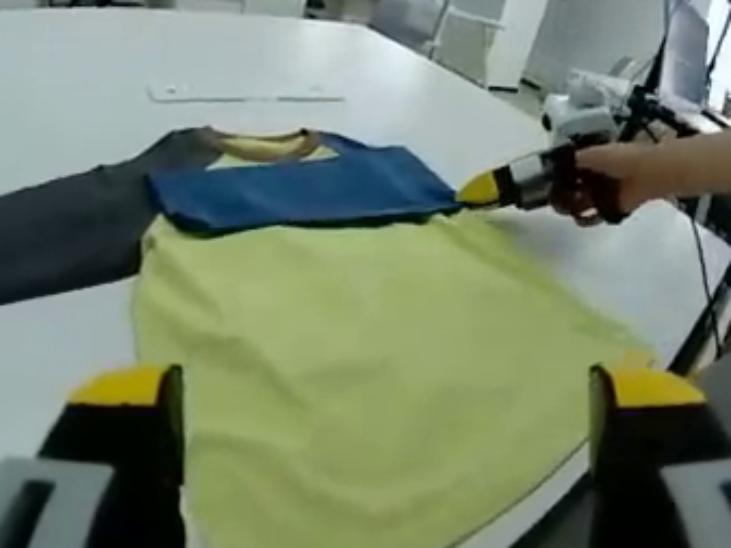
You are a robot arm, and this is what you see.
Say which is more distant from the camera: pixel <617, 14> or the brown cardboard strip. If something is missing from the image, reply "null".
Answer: null
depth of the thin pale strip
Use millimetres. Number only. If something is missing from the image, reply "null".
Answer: 591
